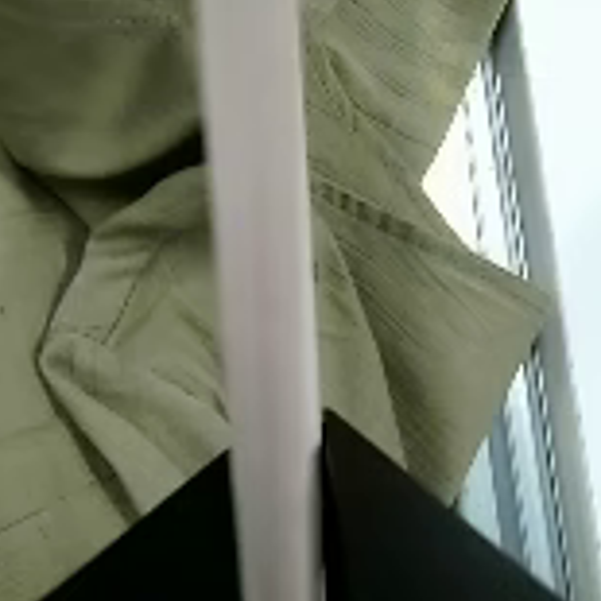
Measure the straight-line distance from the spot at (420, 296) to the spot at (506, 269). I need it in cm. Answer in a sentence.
Going straight from the spot at (420, 296) to the spot at (506, 269) covers 3.2 centimetres.

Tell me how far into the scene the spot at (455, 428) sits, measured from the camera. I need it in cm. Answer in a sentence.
The spot at (455, 428) has a depth from the camera of 27.3 centimetres.

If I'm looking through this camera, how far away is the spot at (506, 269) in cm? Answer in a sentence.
From where the picture was taken, the spot at (506, 269) is about 29.1 centimetres away.

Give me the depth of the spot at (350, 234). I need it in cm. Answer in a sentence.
In camera coordinates, the spot at (350, 234) has a depth of 27.5 centimetres.

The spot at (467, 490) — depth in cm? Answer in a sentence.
The image puts the spot at (467, 490) at a depth of 28.3 centimetres.

